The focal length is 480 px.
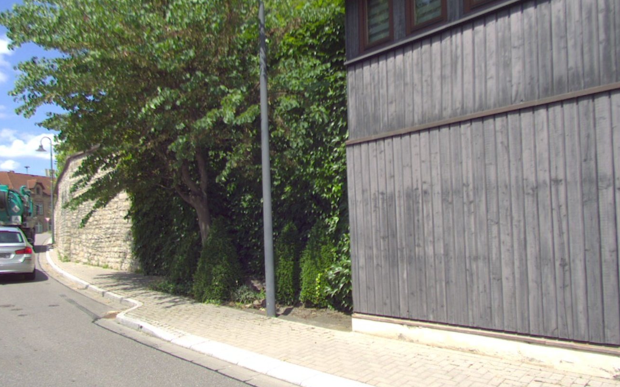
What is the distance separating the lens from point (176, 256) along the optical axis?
403 inches

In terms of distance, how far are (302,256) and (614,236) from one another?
5.53 m

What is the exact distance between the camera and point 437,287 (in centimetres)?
549

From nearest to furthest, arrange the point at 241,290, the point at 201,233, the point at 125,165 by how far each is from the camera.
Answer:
the point at 241,290 → the point at 201,233 → the point at 125,165

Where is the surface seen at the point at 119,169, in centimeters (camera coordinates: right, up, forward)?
(-504, 62, 1242)

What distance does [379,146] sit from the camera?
6.06 metres

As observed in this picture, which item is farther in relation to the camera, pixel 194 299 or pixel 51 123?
pixel 51 123

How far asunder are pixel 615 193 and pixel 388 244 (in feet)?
8.09

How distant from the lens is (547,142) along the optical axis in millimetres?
4700

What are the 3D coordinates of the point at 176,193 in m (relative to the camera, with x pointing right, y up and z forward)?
(-3.55, -0.01, 12.48)

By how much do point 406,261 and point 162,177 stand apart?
668cm

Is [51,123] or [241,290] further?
[51,123]

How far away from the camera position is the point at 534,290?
4.72 metres

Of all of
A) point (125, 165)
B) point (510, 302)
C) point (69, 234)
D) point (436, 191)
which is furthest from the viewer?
point (69, 234)

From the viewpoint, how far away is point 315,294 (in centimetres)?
818

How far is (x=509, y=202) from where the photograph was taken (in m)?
4.95

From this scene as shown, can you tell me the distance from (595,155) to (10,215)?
83.1 feet

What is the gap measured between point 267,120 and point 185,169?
215 centimetres

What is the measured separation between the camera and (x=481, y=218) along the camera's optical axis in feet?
16.8

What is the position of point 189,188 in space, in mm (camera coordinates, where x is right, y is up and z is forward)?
(-2815, 114, 11032)

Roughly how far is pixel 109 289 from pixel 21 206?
52.6 feet

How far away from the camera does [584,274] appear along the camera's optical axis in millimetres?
4461

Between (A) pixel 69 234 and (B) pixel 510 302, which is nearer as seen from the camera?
(B) pixel 510 302
